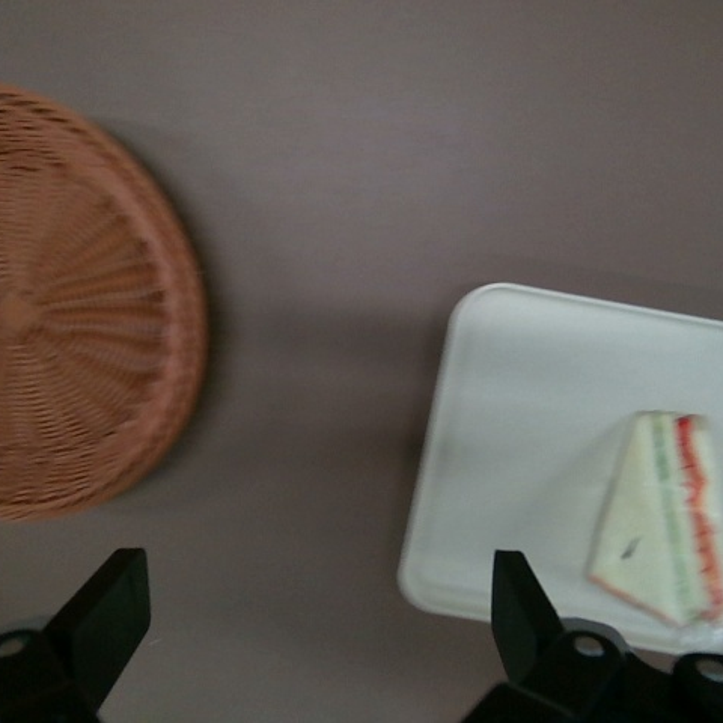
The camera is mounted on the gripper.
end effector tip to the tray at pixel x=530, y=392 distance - 300 mm
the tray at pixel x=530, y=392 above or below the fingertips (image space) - above
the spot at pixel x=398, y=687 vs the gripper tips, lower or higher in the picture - lower
